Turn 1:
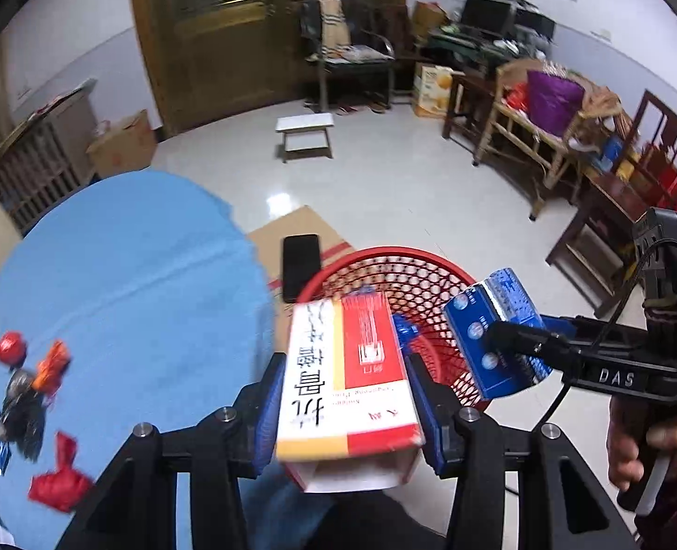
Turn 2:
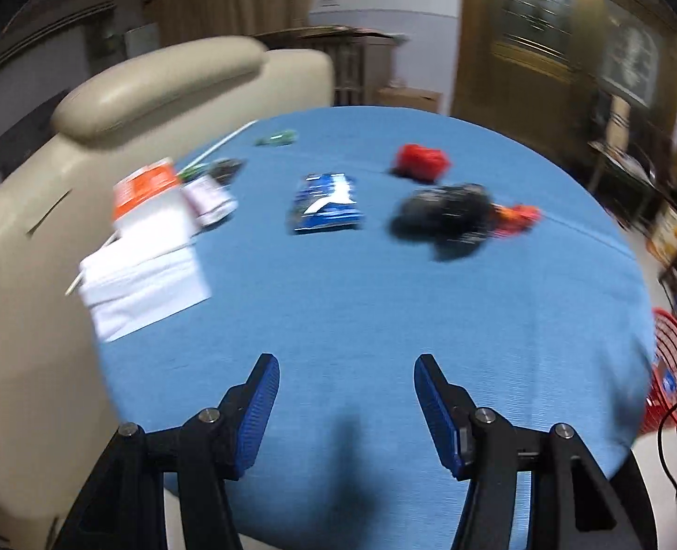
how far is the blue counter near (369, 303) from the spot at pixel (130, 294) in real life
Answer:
22.5 centimeters or so.
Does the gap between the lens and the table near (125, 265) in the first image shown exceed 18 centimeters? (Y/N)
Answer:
Y.
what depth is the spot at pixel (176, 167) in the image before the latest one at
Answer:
Its depth is about 159.5 centimeters.
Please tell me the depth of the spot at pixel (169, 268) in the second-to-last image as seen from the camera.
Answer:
Around 29.3 centimeters.
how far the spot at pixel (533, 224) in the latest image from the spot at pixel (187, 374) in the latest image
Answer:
Approximately 43.1 centimeters.
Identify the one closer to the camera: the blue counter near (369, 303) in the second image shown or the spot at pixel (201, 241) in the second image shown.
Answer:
That would be the blue counter near (369, 303) in the second image shown.
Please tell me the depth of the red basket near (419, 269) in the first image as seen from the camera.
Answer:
37.2 centimeters.
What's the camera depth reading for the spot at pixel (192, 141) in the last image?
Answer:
Somewhere near 50.6 centimeters.
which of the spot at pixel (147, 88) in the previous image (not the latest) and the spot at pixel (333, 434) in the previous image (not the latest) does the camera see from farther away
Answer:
It would be the spot at pixel (147, 88) in the previous image (not the latest).
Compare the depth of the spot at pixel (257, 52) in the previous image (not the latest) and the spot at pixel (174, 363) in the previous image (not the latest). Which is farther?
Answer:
The spot at pixel (257, 52) in the previous image (not the latest) lies farther out.
